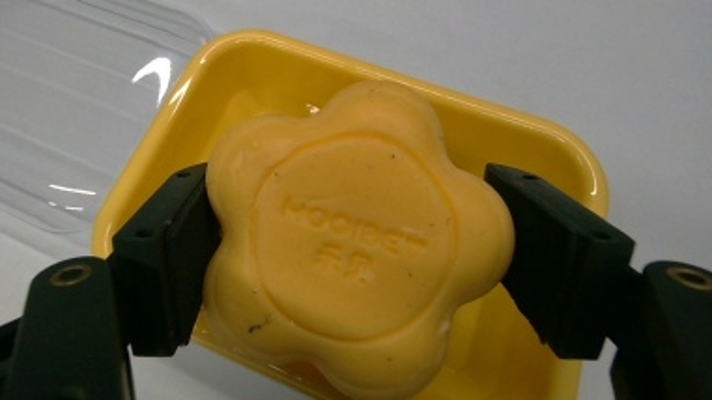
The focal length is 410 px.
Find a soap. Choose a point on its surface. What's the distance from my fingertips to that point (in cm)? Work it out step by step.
Where the fingertips would meet: at (347, 199), depth ≈ 11.2 cm
Soap: at (367, 245), depth ≈ 6.9 cm
Forward = object depth - fingertip depth = 6.9 - 11.2 = -4.3 cm
Right of the fingertips ≈ 0.0 cm
Down from the fingertips ≈ 0.5 cm
Total distance = √(forward² + right² + down²) = √((-4.3)² + 0.0² + 0.5²) = 4.3 cm
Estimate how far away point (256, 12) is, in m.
0.18
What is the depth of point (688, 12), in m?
0.18
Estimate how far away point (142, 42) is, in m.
0.18
